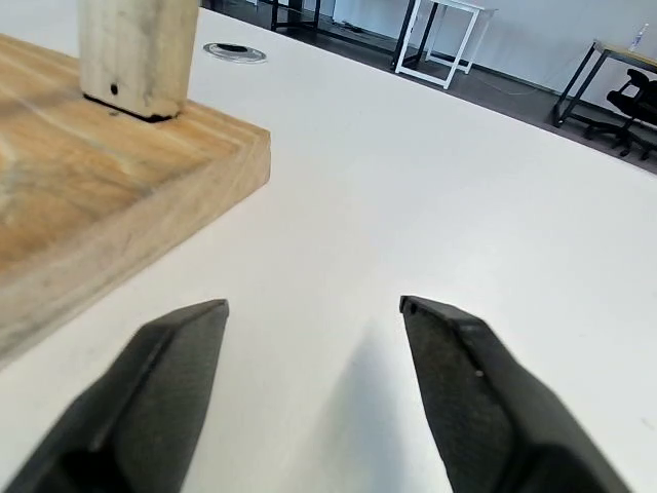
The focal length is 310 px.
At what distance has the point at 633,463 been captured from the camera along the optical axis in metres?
0.109

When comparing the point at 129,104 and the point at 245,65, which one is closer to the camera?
the point at 129,104

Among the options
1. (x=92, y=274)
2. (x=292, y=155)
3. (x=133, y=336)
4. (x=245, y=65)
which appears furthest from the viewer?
(x=245, y=65)

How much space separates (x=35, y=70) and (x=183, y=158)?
0.133 meters

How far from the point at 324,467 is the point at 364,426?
0.057 feet

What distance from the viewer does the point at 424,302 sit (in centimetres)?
8.8

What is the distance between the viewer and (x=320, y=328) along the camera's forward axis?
4.77 inches

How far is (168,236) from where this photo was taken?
132mm

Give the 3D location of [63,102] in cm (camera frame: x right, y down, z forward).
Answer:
(-13.2, -8.4, 15.5)

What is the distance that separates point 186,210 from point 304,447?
105 mm

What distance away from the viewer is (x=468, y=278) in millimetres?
161

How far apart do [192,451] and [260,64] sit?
1.205 feet

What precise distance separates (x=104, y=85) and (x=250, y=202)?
9.0 cm

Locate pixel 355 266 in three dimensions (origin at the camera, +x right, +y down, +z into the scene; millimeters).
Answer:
(15, -1, 149)

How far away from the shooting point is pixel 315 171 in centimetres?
20.6

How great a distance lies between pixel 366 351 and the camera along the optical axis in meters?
0.118

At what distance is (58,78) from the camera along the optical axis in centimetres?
17.4

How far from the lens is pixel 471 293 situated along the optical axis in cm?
15.4

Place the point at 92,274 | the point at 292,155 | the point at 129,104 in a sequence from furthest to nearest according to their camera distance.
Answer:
1. the point at 292,155
2. the point at 129,104
3. the point at 92,274

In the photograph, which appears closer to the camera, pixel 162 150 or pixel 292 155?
pixel 162 150

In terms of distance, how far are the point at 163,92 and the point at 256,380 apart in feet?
0.479

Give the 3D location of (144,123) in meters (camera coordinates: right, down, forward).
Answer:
(-0.089, -0.072, 0.154)

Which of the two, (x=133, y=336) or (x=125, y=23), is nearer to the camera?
(x=133, y=336)
